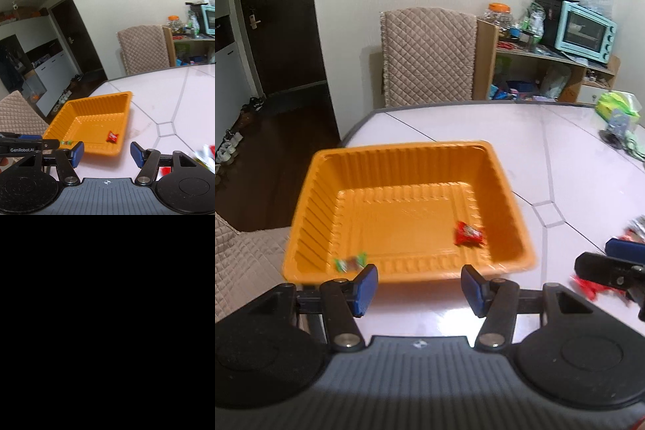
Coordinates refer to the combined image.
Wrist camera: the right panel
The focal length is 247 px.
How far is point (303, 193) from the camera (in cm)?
30.4
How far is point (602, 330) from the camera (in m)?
0.052
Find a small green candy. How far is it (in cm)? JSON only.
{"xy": [350, 263], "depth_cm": 29.5}
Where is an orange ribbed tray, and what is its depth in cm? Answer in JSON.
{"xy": [402, 148], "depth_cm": 35.9}
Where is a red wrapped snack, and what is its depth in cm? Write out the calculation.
Position in the image: (468, 234)
Opposite edges: (454, 233), (483, 235)
Span in pixels = sqrt((483 - 454)^2 + (235 - 233)^2) = 29 px
True span ≈ 4.0 cm
Depth = focal length * true span / span in pixels = 247 * 4.0 / 29 = 34.1 cm
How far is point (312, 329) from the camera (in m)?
0.255
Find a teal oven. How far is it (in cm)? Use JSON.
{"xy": [586, 33], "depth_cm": 86.5}
